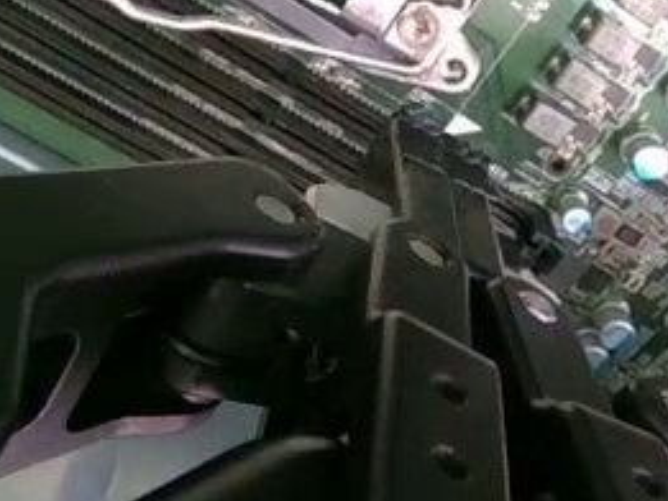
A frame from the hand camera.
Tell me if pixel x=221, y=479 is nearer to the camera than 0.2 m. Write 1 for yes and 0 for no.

1

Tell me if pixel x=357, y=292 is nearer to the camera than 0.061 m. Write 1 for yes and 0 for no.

0

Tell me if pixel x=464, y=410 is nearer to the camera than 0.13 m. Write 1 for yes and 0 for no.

1

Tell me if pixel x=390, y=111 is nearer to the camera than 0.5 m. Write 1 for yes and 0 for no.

1

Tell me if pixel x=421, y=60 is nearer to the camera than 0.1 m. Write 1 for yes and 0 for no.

0

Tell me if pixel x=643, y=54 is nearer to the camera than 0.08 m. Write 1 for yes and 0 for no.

0

